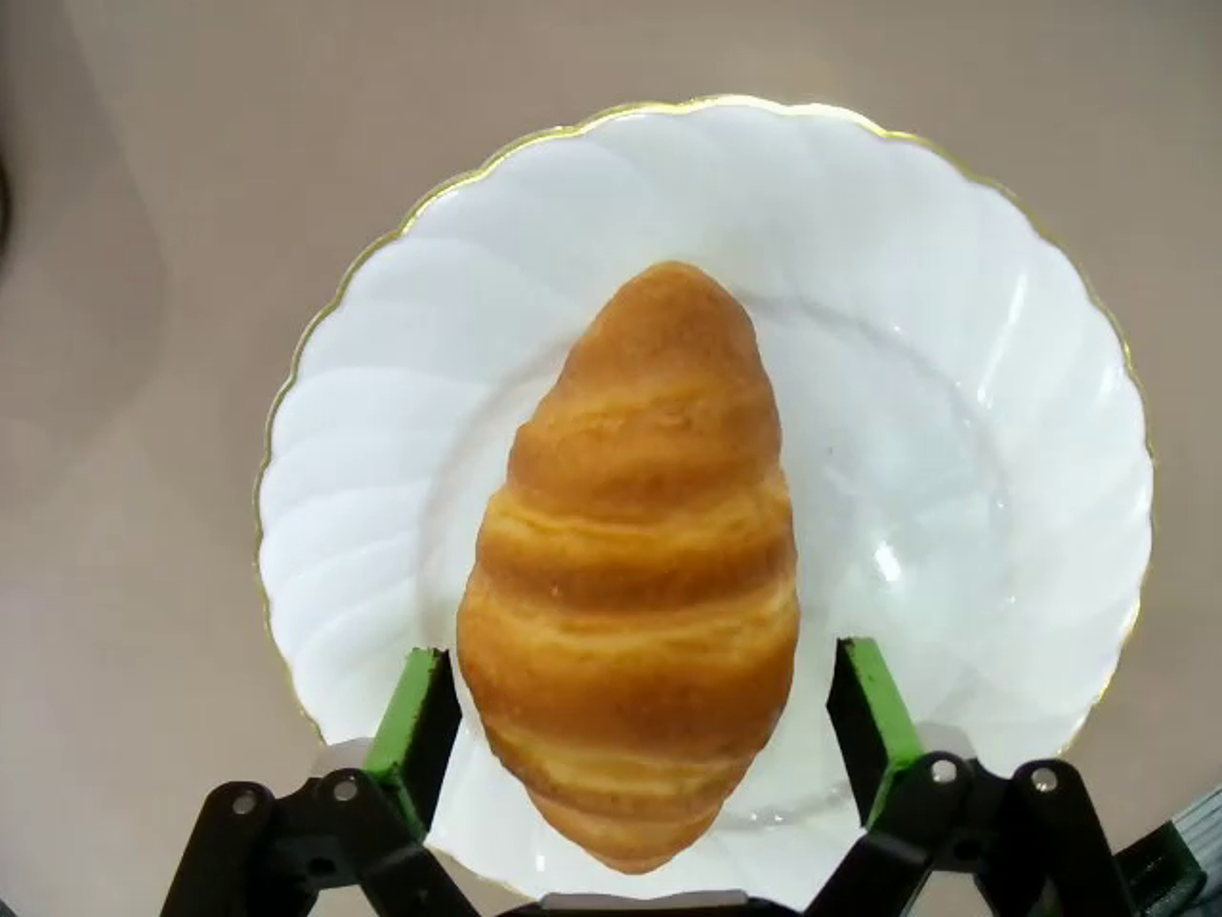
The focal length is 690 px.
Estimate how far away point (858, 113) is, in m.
0.124
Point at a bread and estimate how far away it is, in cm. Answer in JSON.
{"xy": [631, 554], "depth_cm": 11.4}
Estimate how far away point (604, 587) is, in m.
0.115
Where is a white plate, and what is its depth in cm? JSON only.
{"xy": [993, 383], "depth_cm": 13.0}
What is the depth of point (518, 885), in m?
0.186
